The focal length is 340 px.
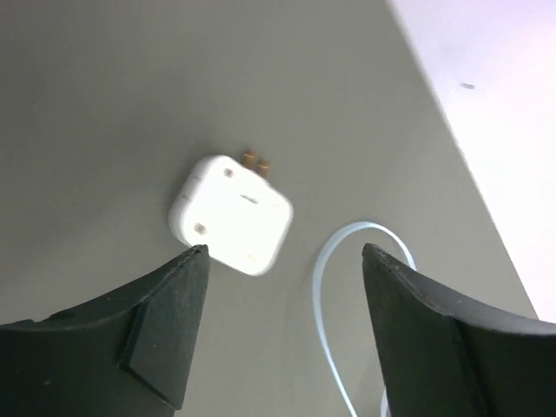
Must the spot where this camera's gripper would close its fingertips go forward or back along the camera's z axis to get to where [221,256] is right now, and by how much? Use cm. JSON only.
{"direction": "forward", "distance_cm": 4.3}

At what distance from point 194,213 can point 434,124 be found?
32.2 cm

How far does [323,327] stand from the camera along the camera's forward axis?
281mm

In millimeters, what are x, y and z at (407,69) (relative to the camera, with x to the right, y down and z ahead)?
(129, -143, 346)

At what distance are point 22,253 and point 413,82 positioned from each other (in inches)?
14.20

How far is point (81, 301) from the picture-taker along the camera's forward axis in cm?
16.4

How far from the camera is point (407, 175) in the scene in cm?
35.7

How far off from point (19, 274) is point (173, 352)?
93mm

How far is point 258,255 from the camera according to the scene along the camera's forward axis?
0.212m

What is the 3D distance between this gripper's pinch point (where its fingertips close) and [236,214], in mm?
60

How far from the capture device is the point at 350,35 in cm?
28.5

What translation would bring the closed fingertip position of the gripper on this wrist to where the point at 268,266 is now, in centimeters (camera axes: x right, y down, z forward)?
(-1.1, 2.1, 9.0)

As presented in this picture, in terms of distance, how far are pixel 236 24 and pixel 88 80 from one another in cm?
9.9

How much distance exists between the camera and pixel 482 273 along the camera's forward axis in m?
0.519

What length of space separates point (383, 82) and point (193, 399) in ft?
0.989

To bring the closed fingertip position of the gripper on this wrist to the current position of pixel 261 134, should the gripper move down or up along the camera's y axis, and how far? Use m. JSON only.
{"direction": "up", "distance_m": 0.070}

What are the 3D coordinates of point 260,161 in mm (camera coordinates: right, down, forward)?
(-15, -32, 230)

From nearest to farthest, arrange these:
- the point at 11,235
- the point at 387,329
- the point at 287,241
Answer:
the point at 387,329 < the point at 11,235 < the point at 287,241

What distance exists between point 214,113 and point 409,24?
25.0 cm

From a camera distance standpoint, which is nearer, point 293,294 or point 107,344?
point 107,344

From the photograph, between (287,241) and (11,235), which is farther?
(287,241)

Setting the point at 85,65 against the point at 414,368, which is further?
the point at 85,65

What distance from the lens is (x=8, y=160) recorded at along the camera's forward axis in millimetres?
143

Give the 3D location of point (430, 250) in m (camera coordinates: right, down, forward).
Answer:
(0.175, 0.049, 0.399)

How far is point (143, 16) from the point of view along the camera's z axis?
0.176m

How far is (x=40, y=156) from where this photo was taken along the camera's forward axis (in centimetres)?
15.0

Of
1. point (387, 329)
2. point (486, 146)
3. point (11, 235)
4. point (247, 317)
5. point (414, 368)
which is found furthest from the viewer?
point (486, 146)
